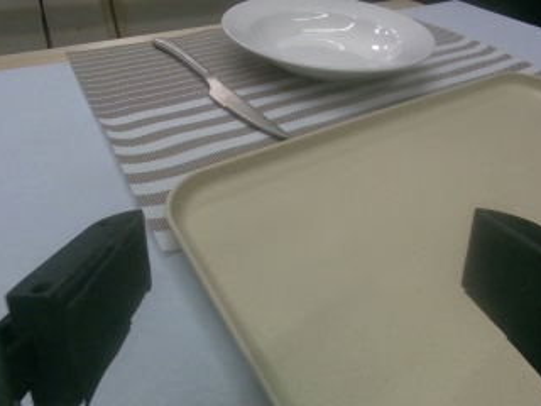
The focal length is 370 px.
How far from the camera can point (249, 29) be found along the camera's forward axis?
1.222ft

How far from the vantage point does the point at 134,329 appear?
164mm

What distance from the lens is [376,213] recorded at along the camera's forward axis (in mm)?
222

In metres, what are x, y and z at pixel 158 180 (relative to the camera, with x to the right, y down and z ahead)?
(-0.072, -0.015, 0.236)

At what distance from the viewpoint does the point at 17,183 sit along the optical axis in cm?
22.5

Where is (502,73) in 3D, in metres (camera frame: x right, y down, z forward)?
(0.224, -0.125, 0.352)

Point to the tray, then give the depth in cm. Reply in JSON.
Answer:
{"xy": [386, 195], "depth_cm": 23.4}

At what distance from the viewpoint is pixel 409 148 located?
27.3 cm

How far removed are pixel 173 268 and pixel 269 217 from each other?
0.061 meters

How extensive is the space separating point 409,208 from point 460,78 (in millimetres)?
222

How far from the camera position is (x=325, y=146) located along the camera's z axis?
0.264 metres

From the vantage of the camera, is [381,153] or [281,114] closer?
[381,153]

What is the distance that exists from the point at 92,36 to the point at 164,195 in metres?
1.306

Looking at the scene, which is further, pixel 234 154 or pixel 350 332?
pixel 234 154

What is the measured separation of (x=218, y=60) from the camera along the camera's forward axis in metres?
0.374

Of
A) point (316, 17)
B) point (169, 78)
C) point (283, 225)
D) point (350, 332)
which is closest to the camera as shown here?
point (350, 332)

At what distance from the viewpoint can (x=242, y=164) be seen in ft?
0.776

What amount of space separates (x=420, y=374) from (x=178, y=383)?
0.335ft
